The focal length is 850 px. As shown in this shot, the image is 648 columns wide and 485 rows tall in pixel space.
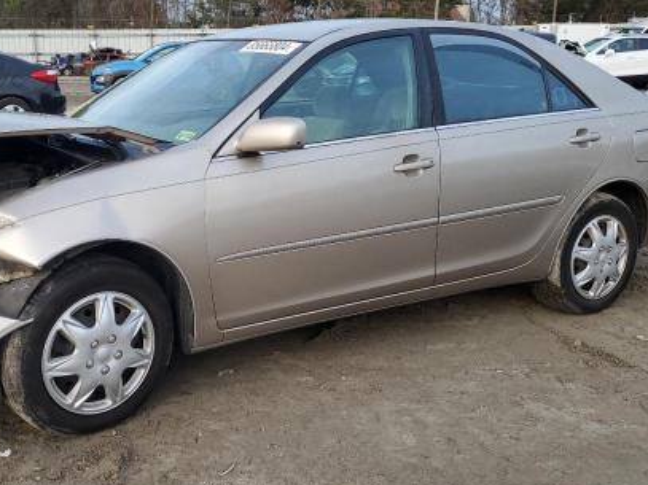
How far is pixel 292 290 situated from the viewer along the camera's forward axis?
145 inches

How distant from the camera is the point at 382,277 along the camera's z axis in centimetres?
398

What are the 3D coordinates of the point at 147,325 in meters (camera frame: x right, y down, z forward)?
(-0.70, 0.33, 3.33)

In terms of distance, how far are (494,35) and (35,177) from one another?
2.49 meters

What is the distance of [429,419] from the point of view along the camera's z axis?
3.58 metres

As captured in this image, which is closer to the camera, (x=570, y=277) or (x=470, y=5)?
(x=570, y=277)

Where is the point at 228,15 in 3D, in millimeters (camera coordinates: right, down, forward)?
(-4801, -11453, 42523)

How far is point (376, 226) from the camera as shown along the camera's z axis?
3.86 metres

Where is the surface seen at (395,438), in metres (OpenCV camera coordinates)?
(0.28, 0.77, 3.41)

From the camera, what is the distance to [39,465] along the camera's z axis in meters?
3.09

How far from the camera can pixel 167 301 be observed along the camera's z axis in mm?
3408

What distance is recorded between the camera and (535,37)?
4.95m

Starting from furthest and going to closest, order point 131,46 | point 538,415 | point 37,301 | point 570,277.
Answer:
point 131,46, point 570,277, point 538,415, point 37,301

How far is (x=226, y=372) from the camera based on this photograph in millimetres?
3992

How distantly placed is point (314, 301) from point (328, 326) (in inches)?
33.3

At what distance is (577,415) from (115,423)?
6.25 ft

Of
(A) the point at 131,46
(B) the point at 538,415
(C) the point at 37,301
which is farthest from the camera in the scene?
(A) the point at 131,46

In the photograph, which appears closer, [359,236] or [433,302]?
[359,236]

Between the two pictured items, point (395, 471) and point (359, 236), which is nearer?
point (395, 471)

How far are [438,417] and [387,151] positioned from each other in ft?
3.90

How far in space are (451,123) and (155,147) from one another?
4.86ft

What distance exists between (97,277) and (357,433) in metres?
1.19

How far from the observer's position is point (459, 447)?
335cm
